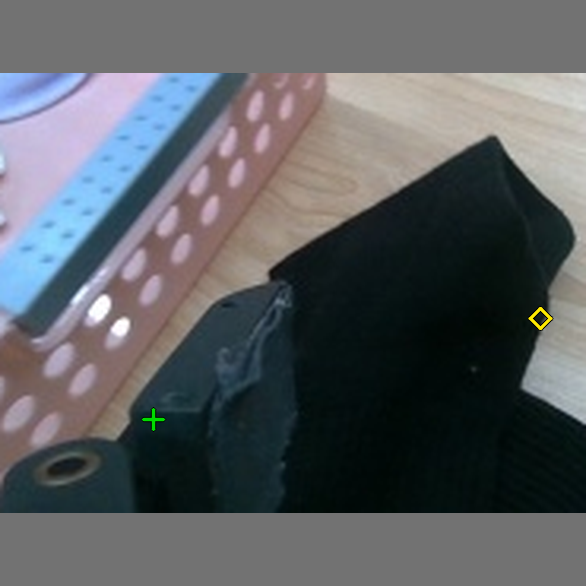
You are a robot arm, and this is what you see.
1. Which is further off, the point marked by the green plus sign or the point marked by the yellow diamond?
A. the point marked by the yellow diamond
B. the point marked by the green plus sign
A
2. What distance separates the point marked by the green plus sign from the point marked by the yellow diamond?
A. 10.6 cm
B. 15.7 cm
B
